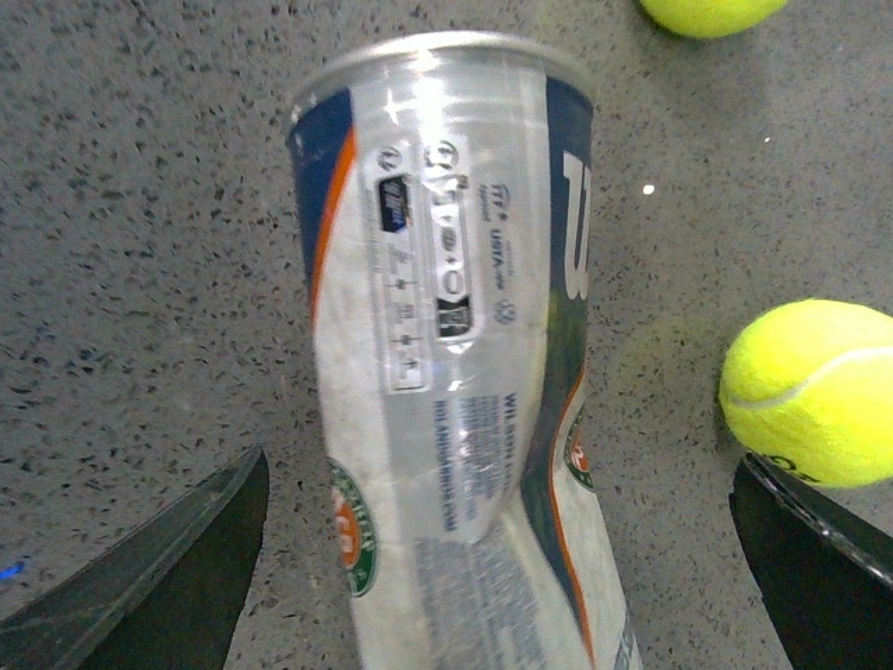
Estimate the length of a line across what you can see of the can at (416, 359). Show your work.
Actual span: about 5.4 cm
Endpoints: (317, 368), (584, 346)
Span in the image = sqrt((584 - 317)^2 + (368 - 346)^2) = 268 px
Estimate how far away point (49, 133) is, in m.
0.14
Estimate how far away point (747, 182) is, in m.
0.24
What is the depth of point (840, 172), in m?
0.27
